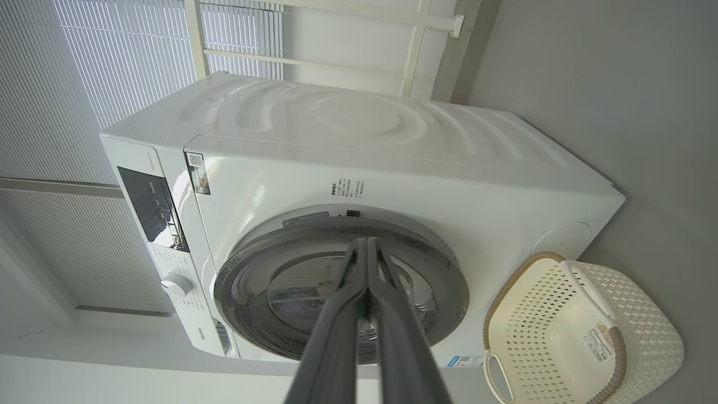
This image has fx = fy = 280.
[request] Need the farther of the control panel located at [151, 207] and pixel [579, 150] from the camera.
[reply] pixel [579, 150]
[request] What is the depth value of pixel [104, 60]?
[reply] 114.3 cm
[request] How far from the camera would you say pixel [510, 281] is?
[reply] 54.1 cm
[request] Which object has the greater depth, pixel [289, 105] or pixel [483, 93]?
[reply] pixel [483, 93]
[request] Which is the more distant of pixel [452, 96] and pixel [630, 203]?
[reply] pixel [452, 96]
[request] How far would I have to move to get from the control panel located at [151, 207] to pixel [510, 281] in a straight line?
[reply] 67.0 cm
